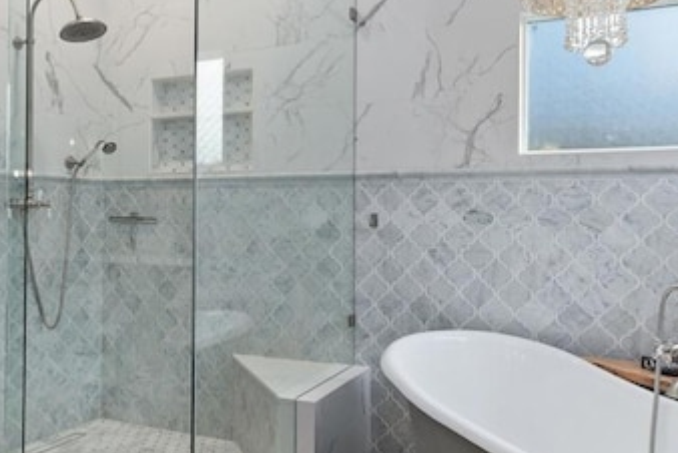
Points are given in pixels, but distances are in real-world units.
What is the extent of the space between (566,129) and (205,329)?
5.79 feet

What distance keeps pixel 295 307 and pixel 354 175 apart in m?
0.76

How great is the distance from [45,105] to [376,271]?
5.13 ft

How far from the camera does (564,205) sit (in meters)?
2.64

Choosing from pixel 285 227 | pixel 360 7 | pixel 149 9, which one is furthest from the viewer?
pixel 360 7

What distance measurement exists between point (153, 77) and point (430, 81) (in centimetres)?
132

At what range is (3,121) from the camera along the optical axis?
2581mm

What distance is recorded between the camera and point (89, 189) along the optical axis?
218 centimetres

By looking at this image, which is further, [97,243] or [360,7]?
[360,7]

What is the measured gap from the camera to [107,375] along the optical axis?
2.20 metres

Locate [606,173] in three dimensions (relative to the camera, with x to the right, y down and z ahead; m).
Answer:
(1.08, -0.22, 2.58)

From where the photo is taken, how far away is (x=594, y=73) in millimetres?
2694

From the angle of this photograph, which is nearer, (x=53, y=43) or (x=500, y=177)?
(x=53, y=43)

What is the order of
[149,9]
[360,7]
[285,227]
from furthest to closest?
[360,7] → [285,227] → [149,9]

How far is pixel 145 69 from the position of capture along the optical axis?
202 cm

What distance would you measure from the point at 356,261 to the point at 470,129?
2.61 ft

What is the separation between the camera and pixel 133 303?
2.09 m

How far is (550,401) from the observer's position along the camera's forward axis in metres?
2.33

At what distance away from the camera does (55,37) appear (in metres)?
2.18

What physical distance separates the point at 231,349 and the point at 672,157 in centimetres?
184

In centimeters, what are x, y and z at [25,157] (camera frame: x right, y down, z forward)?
(-112, -25, 218)

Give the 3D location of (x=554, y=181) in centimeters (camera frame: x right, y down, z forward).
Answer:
(90, -19, 266)

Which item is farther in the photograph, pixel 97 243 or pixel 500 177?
pixel 500 177
